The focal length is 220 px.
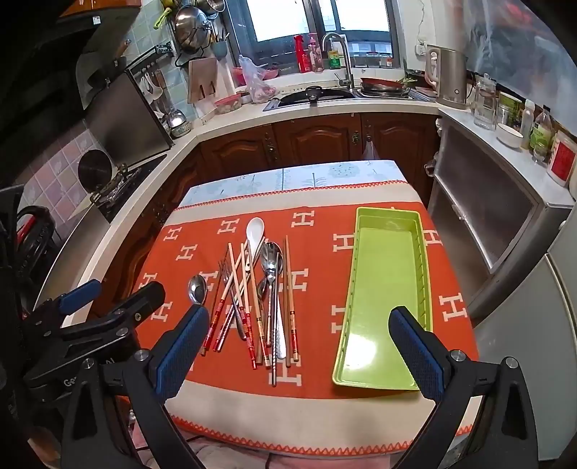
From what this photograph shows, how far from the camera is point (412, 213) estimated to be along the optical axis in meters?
0.365

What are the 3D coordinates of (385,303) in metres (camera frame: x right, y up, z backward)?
(0.131, -0.083, -0.309)

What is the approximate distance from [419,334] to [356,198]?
1.418 feet

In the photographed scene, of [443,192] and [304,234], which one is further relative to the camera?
[443,192]

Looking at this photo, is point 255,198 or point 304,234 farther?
point 255,198

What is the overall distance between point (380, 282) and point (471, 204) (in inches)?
23.81

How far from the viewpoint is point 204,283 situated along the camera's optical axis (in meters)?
0.388

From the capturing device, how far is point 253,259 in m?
0.411

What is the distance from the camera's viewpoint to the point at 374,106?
2.349 feet

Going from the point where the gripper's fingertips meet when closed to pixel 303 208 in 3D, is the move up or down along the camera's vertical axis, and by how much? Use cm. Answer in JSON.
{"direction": "up", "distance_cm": 12.5}

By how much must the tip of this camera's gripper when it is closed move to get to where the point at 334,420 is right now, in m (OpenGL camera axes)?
(0.045, -0.181, -0.085)

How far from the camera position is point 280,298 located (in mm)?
352

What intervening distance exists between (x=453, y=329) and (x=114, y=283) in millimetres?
745

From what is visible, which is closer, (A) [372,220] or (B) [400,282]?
(B) [400,282]

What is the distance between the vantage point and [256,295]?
1.140 feet

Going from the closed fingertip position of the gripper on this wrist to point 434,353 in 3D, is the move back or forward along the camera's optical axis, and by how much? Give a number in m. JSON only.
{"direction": "back", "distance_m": 0.060}

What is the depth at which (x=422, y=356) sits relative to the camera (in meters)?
0.073

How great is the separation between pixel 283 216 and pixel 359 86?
1.123 m

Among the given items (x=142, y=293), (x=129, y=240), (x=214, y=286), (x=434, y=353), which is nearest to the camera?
(x=434, y=353)

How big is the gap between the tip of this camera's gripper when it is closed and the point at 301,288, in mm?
231

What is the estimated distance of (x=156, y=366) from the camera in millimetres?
61

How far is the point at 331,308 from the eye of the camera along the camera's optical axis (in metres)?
0.325

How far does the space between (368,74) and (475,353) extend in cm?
144.7

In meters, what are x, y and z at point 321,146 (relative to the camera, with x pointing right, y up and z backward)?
(0.101, 0.437, -0.882)

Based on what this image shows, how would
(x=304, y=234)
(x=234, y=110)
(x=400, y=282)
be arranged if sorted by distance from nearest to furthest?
1. (x=400, y=282)
2. (x=304, y=234)
3. (x=234, y=110)

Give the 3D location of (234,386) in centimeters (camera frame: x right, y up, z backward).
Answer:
(-9.2, -19.9, -26.4)

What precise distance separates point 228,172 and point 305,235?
0.734 metres
